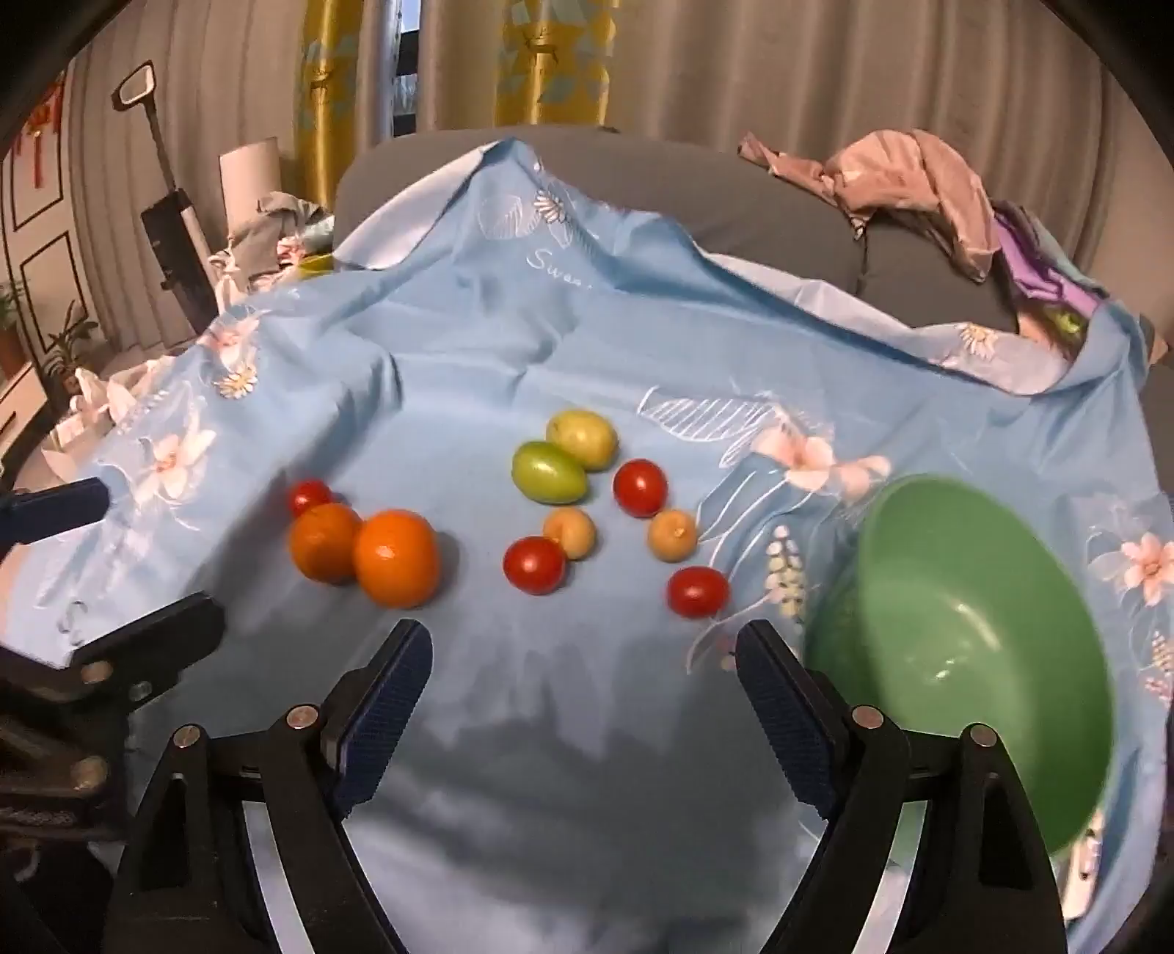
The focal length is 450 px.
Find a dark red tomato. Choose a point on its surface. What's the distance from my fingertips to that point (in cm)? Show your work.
Where the fingertips would meet: pixel (588, 627), depth: about 12.9 cm
Dark red tomato: pixel (536, 561), depth: about 20.8 cm
Ahead = object depth - fingertip depth = 20.8 - 12.9 = 7.9 cm
Right of the fingertips: about -2.4 cm
Down from the fingertips: about -0.9 cm
Total distance = sqrt(ahead^2 + right^2 + down^2) = sqrt(7.9^2 + (-2.4)^2 + (-0.9)^2) = 8.3 cm
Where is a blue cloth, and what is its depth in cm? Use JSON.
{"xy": [585, 787], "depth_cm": 15.3}
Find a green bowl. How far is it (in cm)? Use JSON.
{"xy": [955, 621], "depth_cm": 20.6}
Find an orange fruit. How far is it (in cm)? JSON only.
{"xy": [397, 555], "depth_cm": 18.5}
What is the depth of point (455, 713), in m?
0.172
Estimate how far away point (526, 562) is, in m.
0.209
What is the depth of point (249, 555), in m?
0.192
